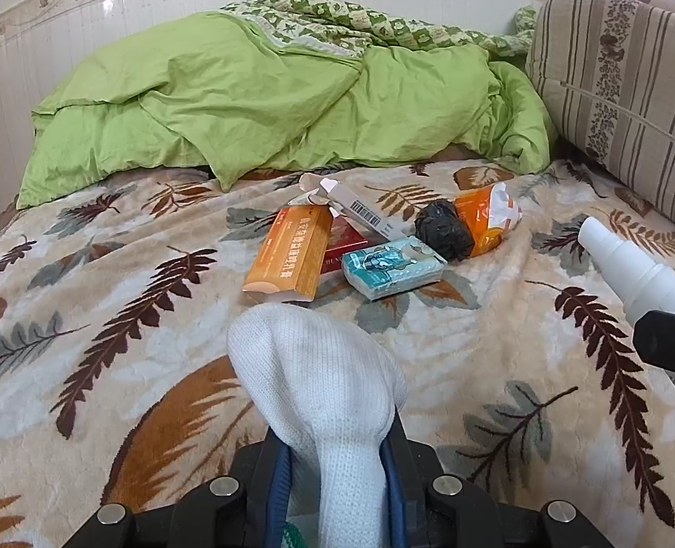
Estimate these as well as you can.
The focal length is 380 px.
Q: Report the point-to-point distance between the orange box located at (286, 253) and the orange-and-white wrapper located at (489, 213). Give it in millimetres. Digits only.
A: 200
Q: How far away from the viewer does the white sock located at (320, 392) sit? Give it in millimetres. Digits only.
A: 90
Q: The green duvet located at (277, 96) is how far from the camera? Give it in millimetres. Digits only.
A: 574
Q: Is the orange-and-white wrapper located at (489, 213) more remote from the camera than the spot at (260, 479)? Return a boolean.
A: True
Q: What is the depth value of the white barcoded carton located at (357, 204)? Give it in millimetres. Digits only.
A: 315
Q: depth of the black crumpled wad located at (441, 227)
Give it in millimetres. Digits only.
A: 341
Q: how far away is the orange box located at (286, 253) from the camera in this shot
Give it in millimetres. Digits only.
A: 304
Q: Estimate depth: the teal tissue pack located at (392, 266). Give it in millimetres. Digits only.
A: 312
